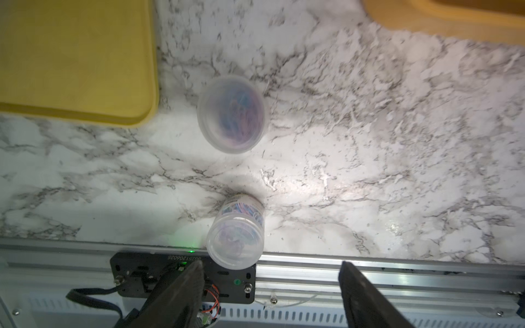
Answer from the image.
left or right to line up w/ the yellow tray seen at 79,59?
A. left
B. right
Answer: A.
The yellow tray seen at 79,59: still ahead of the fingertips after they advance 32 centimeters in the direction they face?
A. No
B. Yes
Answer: A.
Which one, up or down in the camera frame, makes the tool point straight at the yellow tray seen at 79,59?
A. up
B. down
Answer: A.
